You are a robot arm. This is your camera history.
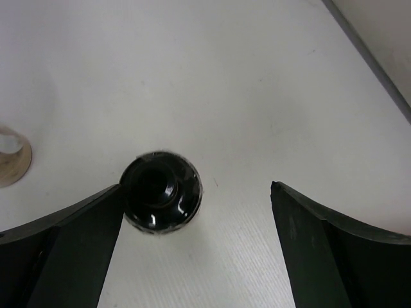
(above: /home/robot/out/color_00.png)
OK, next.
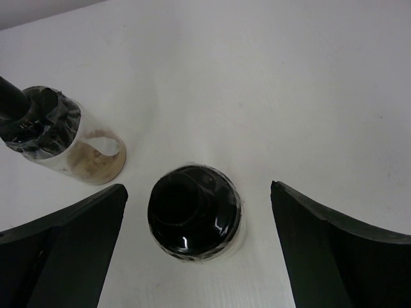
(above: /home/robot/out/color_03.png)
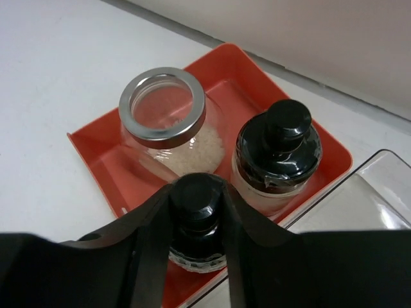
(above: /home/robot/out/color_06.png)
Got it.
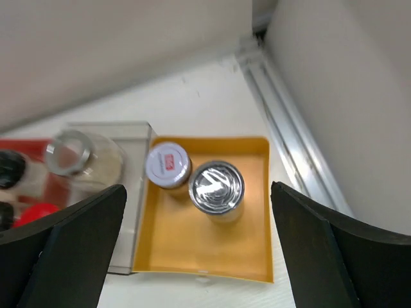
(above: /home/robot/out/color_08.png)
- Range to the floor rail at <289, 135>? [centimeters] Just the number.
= 43.7
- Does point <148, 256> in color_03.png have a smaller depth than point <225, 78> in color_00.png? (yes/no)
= yes
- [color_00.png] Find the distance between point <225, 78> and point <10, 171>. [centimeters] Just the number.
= 25.5
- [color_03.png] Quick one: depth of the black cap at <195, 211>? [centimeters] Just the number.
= 11.8
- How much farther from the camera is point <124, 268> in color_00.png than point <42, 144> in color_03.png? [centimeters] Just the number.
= 5.9
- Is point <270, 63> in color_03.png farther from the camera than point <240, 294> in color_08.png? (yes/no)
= no
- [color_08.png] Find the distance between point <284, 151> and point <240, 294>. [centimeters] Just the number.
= 23.1
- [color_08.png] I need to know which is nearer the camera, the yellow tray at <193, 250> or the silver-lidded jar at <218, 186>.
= silver-lidded jar
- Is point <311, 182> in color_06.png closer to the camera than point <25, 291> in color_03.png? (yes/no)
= no
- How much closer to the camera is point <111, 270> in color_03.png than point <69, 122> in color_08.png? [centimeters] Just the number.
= 25.4
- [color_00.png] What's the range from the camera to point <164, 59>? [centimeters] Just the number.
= 31.9
